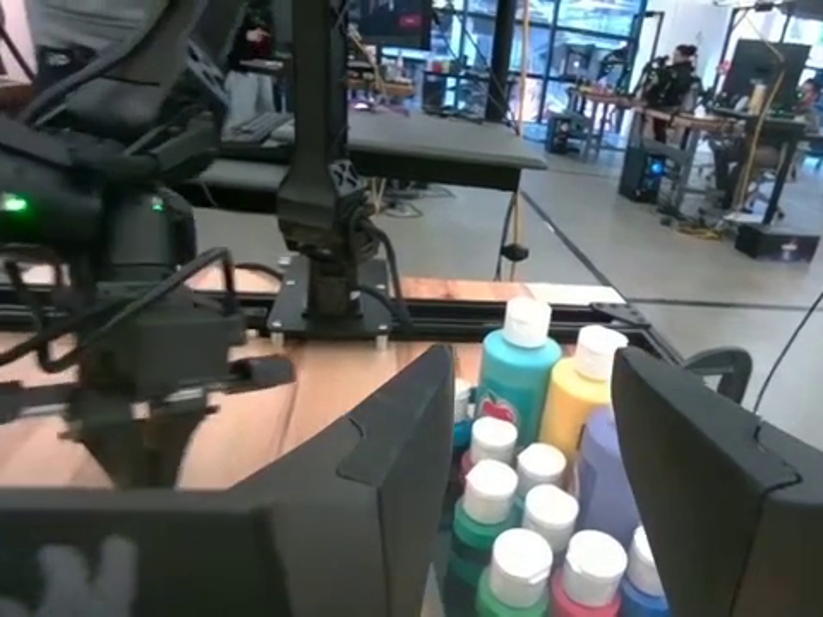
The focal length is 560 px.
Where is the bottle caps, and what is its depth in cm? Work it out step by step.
Location: (530, 513)
Endpoints: (525, 501), (573, 530)
Size in the image = √((573 - 525)² + (530 - 501)²) = 56 px
Physical size ≈ 2.7 cm
Depth = focal length × physical size / size in the image = 560 × 2.7 / 56 = 27.0 cm
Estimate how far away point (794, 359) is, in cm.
268.3
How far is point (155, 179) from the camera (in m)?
0.32
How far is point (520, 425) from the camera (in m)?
0.34
